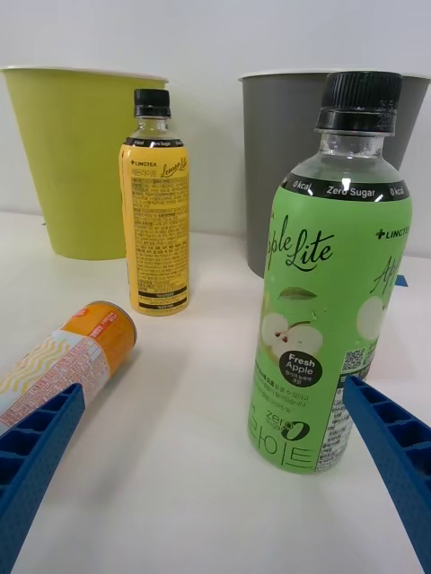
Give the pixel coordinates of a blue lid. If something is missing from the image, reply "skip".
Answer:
skip
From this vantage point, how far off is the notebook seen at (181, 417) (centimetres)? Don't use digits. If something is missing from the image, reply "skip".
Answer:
skip
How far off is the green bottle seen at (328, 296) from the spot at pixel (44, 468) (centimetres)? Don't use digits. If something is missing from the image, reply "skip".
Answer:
Twelve centimetres.
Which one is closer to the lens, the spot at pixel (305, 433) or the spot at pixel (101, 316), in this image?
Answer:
The spot at pixel (305, 433).
